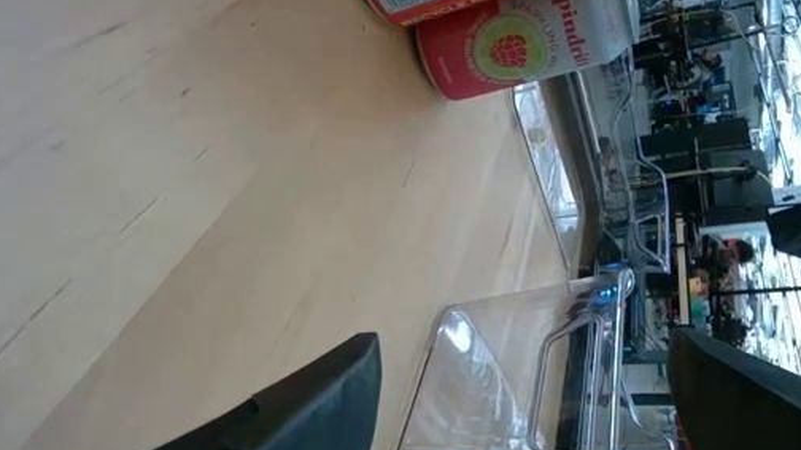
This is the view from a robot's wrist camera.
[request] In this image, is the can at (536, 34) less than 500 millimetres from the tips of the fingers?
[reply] yes
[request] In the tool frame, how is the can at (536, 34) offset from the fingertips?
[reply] right 23 millimetres, then up 75 millimetres, then forward 202 millimetres
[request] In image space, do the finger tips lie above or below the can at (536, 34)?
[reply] below
